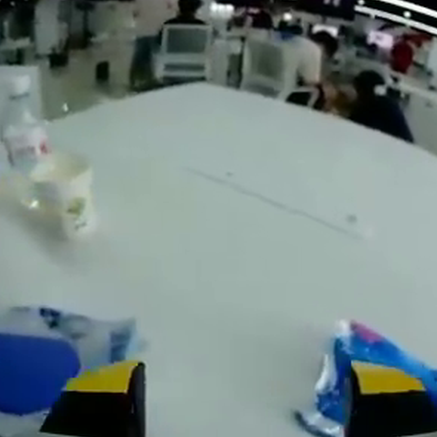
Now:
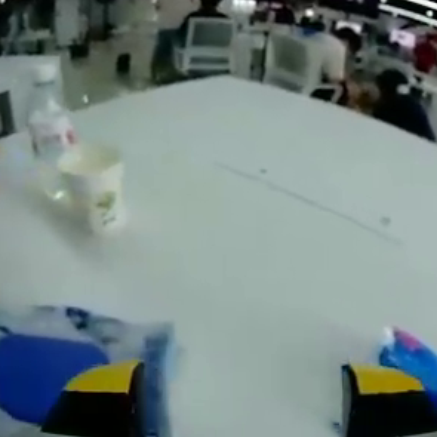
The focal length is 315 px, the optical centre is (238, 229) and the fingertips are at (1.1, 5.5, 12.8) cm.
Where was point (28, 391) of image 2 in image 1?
[8, 386]
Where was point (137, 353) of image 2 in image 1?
[103, 347]
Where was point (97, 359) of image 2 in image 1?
[69, 354]
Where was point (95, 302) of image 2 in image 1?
[67, 303]
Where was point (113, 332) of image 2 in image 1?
[81, 328]
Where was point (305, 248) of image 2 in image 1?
[271, 248]
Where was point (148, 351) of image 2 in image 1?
[113, 345]
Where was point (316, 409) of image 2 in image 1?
[278, 402]
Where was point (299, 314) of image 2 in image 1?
[263, 312]
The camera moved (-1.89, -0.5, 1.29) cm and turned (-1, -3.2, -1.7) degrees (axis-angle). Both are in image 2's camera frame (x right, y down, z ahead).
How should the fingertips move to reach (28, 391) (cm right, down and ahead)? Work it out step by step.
Match in image 1: (8, 386)
Lens distortion: too large to triangulate
Depth by eye ≈ 16.3 cm
Right of the camera ≈ -14.7 cm
Down from the camera ≈ 11.4 cm
From the fingertips = (right, down, depth) - fingertips = (-14.7, 11.4, 16.3) - (1.1, 5.5, 12.8) = (-15.8, 5.9, 3.5) cm
Between the fingers? no
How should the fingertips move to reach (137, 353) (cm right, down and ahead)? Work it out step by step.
Match in image 1: (103, 347)
Lens distortion: too large to triangulate
Depth by eye ≈ 21.2 cm
Right of the camera ≈ -7.5 cm
Down from the camera ≈ 9.2 cm
From the fingertips = (right, down, depth) - fingertips = (-7.5, 9.2, 21.2) - (1.1, 5.5, 12.8) = (-8.6, 3.7, 8.4) cm
Between the fingers? no
